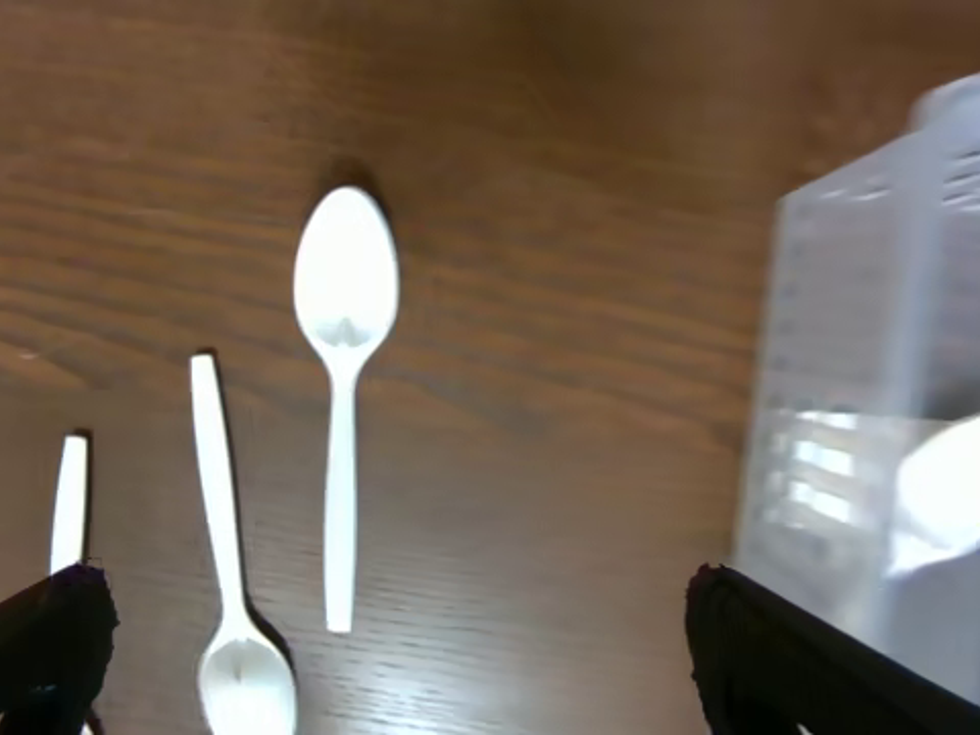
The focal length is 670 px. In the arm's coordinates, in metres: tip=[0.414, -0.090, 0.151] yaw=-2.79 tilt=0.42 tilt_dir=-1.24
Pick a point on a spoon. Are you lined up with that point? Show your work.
Spoon: at (344, 272)
Where the gripper would land: (386, 440)
Gap right in the image ≈ -0.016 m
Gap up in the image ≈ 0.063 m
Image right, in the arm's axes = (cos(yaw), sin(yaw)) = (cos(-2.79), sin(-2.79)) = (-0.939, -0.344)
Image up, in the arm's axes = (-sin(yaw), cos(yaw)) = (0.344, -0.939)
Move = gap right × image right + gap up × image up = -0.016 × (-0.939, -0.344) + 0.063 × (0.344, -0.939) = (0.037, -0.054) m
Target = tip + move = (0.414, -0.090) + (0.037, -0.054) = (0.451, -0.144) m
Length of the move = √(0.037² + (-0.054)²) = 0.065 m
Lined up (within 0.02 m)? 0.065 ≥ 0.02, so no
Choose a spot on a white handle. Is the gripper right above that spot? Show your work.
White handle: at (209, 407)
Where the gripper would land: (386, 440)
Gap right in the image ≈ -0.068 m
Gap up in the image ≈ 0.012 m
Image right, in the arm's axes = (cos(yaw), sin(yaw)) = (cos(-2.79), sin(-2.79)) = (-0.939, -0.344)
Image up, in the arm's axes = (-sin(yaw), cos(yaw)) = (0.344, -0.939)
Move = gap right × image right + gap up × image up = -0.068 × (-0.939, -0.344) + 0.012 × (0.344, -0.939) = (0.068, 0.012) m
Target = tip + move = (0.414, -0.090) + (0.068, 0.012) = (0.482, -0.078) m
Length of the move = √(0.068² + 0.012²) = 0.069 m
Lined up (within 0.02 m)? 0.069 ≥ 0.02, so no
